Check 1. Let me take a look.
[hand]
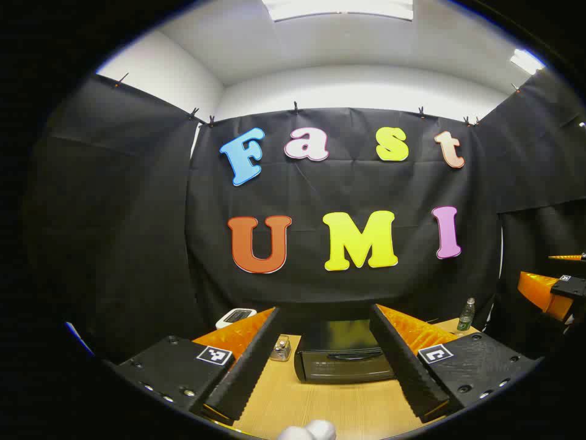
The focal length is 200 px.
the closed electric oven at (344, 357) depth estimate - 13.3 inches
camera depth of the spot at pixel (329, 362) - 13.8 inches
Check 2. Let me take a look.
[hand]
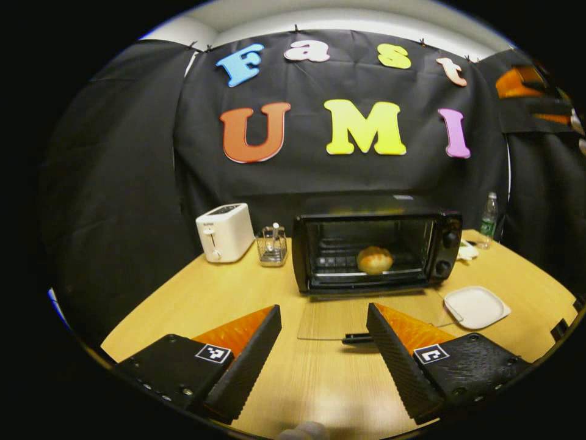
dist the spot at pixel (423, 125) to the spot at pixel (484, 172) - 16.3 inches
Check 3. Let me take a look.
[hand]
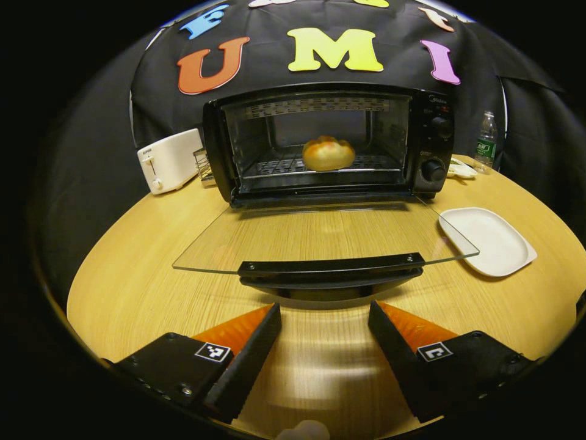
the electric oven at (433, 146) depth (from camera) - 7.5 inches
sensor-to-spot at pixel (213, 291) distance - 7.0 inches
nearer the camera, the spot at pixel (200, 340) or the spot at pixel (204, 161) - The spot at pixel (200, 340)
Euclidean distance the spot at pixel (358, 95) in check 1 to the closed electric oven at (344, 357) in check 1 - 58.2 inches
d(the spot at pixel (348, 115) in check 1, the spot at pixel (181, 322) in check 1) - 60.1 inches
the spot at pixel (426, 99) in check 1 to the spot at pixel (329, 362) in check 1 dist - 67.3 inches
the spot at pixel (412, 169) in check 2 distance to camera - 25.5 inches
